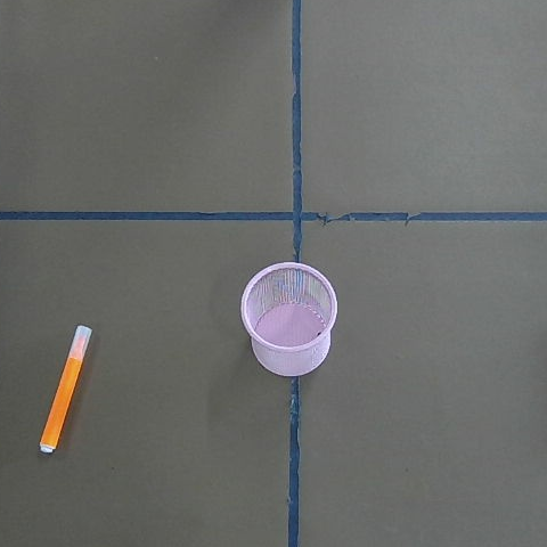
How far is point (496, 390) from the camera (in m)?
0.827
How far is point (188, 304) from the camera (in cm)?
85.9
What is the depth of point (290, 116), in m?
0.941
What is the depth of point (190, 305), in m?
0.859
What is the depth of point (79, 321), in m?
0.854
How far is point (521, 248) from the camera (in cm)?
88.9
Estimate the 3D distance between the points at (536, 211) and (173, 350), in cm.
43.3
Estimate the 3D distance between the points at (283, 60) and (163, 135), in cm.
17.5
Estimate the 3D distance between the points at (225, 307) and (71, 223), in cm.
20.3
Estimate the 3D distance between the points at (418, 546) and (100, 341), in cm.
38.8
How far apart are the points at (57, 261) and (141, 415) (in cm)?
20.3
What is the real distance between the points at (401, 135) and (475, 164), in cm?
9.3
